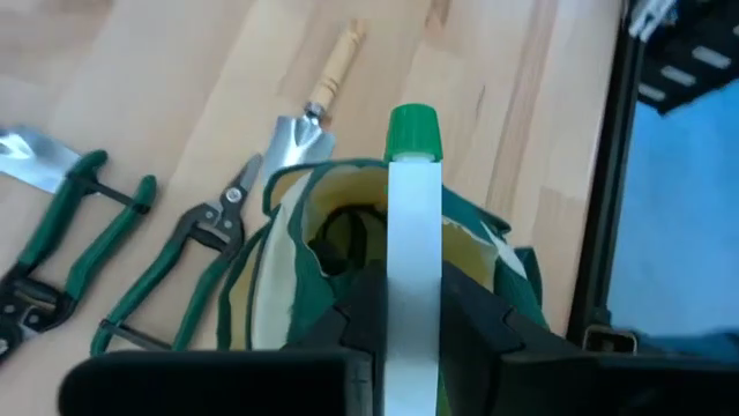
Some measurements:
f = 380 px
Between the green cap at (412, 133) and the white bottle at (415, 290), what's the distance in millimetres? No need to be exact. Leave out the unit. 41
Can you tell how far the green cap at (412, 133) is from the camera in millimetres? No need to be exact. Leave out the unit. 101
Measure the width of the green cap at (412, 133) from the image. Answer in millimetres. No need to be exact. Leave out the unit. 14
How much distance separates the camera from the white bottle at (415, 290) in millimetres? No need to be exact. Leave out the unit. 93
